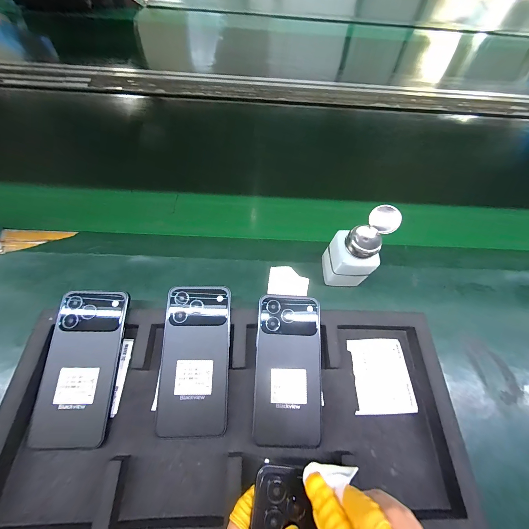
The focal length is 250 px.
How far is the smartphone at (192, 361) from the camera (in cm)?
28.6
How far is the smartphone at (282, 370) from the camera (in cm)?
28.8
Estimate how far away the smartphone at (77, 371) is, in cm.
27.5
